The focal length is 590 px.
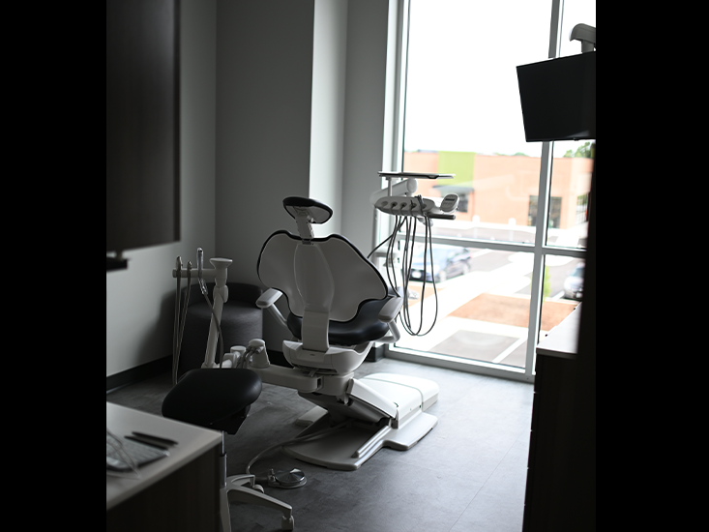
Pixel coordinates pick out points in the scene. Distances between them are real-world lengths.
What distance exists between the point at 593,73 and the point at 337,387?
5.86ft

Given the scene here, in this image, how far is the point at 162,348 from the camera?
265 centimetres

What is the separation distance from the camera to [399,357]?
4.25 meters

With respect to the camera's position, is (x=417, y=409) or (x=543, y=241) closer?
(x=417, y=409)

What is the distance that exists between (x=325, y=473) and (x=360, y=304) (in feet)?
2.47

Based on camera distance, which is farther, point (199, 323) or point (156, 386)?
point (199, 323)

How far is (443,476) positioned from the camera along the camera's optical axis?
2.57m

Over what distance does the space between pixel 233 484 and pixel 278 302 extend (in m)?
1.78

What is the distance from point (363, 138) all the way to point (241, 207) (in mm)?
954

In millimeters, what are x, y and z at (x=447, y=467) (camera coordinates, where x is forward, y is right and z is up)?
(2656, 418, -907)

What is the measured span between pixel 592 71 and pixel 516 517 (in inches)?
67.9

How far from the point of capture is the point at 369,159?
13.3ft

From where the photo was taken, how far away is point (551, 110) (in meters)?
1.36

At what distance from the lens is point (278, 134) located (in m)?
3.81

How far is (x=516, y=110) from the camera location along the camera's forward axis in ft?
12.3

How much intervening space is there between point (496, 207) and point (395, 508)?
87.8 inches

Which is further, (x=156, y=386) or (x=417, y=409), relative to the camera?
(x=417, y=409)

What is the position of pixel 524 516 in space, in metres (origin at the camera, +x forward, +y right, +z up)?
(1.63, 0.47, -0.69)

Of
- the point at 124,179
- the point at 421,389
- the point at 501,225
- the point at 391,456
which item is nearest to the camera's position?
the point at 124,179

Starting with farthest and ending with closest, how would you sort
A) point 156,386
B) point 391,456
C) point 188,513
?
1. point 391,456
2. point 156,386
3. point 188,513

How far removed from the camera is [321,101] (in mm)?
3793

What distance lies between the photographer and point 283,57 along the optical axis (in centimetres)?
373

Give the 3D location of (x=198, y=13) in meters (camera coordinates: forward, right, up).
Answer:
(3.79, -1.00, 1.63)
